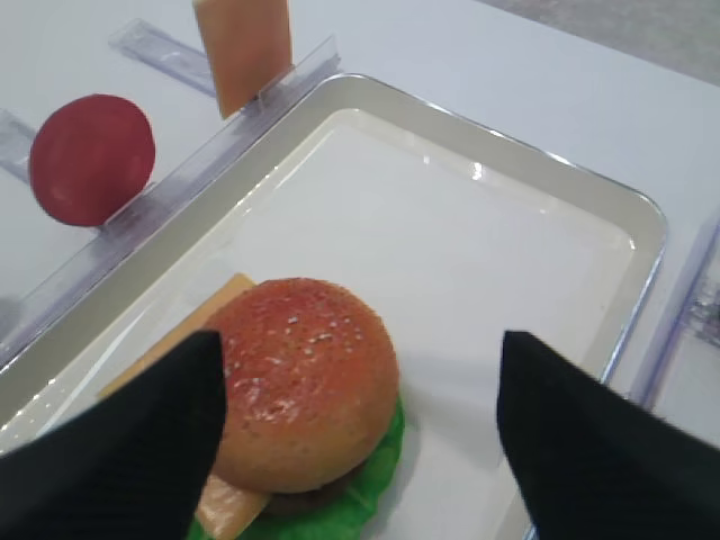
Is it point (41,232) or point (142,443) that's farther from the camera?
[1] point (41,232) [2] point (142,443)
1
From this vantage point, how far off is the white rectangular tray at (629,219)?
[1] 347mm [2] 562mm
1
Tell me whether point (199,370) is closer to the camera than point (263,228).
[1] No [2] Yes
2
Range to point (624,314)?
[1] 77mm [2] 302mm [3] 191mm [4] 121mm
2
Depth to point (149,215), please.
[1] 358mm [2] 741mm [3] 3167mm [4] 1532mm
1
Estimate the distance between the camera and point (521,307).
[1] 321mm [2] 212mm
1
